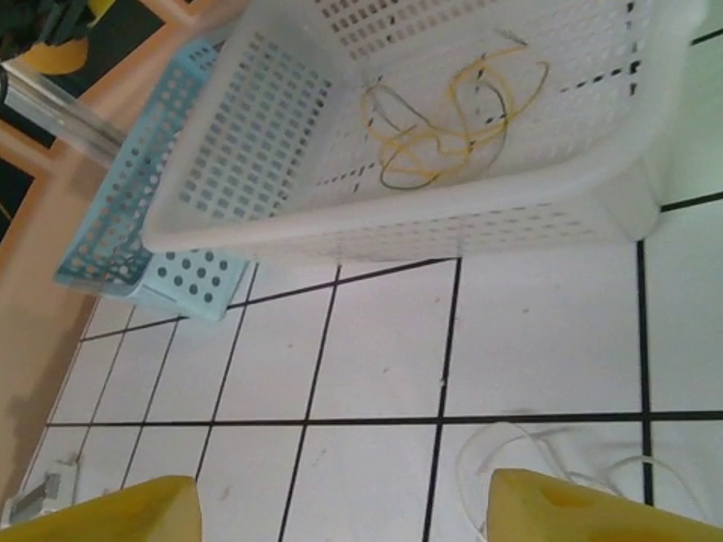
[request] I need to line up with the white basket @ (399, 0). How far sideways?
1) right by 51 mm
2) left by 51 mm
[reply] 1
[request] Does pointing the jaws straight at the white basket require an upward or a downward shift in the gripper camera image?
1) up
2) down
[reply] 1
